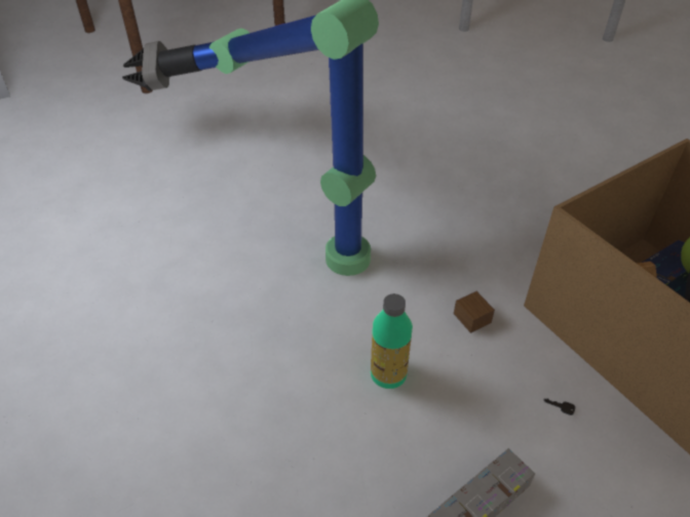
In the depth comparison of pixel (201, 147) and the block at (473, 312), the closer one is the block at (473, 312).
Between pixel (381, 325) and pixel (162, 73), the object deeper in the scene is pixel (162, 73).
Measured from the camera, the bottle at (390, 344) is 2.9 ft away.
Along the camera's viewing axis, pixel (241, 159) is 4.5 ft out.
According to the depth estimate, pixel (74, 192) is 4.2 ft from the camera.
